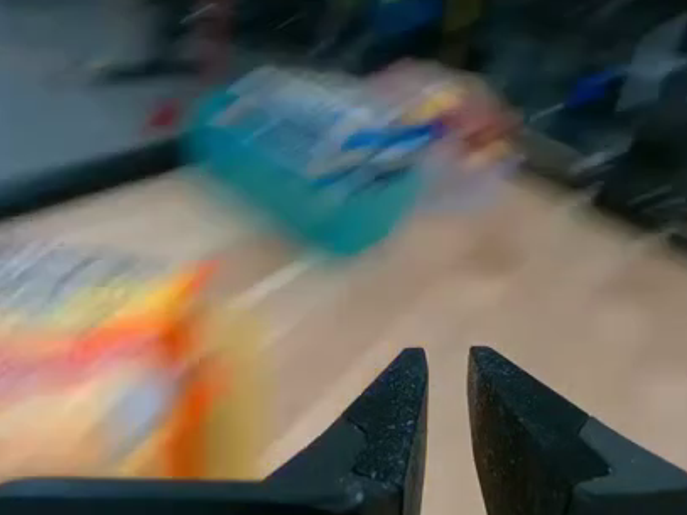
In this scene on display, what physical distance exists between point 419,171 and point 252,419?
0.277 meters

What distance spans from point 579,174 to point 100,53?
2665 mm

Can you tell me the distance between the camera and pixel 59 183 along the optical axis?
0.403 meters

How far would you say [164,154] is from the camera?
483mm

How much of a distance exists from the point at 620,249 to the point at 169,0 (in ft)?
8.460

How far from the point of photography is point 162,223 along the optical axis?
0.427 m

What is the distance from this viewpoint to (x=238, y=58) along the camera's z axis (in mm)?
3277

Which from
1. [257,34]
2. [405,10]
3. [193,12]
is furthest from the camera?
[257,34]

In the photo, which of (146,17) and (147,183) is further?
(146,17)

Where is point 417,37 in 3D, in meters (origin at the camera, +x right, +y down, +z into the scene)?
(0.281, -0.820, 2.043)

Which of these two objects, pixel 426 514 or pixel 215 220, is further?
pixel 215 220

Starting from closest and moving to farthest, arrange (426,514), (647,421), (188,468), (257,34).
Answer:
(188,468) → (426,514) → (647,421) → (257,34)

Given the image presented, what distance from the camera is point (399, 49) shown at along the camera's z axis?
2.111 metres

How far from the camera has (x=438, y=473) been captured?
29.8 cm

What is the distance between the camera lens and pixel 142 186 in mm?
462

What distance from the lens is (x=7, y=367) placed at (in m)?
0.195

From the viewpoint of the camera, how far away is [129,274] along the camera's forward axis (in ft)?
0.766

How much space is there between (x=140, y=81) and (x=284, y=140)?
2.492 m

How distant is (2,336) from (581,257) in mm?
533

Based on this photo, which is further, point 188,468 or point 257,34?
point 257,34

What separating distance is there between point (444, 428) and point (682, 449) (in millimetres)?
186

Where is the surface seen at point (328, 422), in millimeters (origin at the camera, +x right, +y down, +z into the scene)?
(-8, 94, 310)

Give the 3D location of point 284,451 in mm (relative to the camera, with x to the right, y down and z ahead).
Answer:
(-30, 102, 288)
